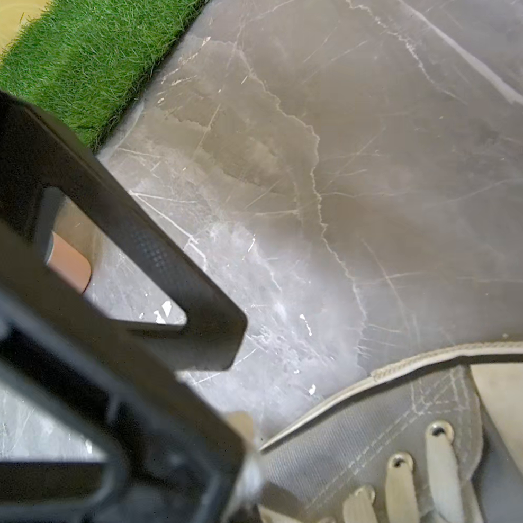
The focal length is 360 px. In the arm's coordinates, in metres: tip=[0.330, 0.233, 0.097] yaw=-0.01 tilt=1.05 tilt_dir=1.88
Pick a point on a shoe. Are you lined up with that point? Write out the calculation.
Shoe: pixel (409, 441)
Going straight down, the gripper lands at: (288, 472)
Gap right in the image ≈ 0.046 m
Gap up in the image ≈ 0.008 m
Image right, in the arm's axes = (cos(yaw), sin(yaw)) = (cos(-0.01), sin(-0.01)) = (1.000, -0.010)
Image up, in the arm's axes = (-sin(yaw), cos(yaw)) = (0.010, 1.000)
Move = gap right · image right + gap up · image up = 0.046 · (1.000, -0.010) + 0.008 · (0.010, 1.000) = (0.046, 0.008) m
Target = tip + move = (0.330, 0.233) + (0.046, 0.008) = (0.376, 0.241) m
Distance to move = √(0.046² + 0.008²) = 0.047 m
Lined up (within 0.02 m)? 0.047 ≥ 0.02, so no
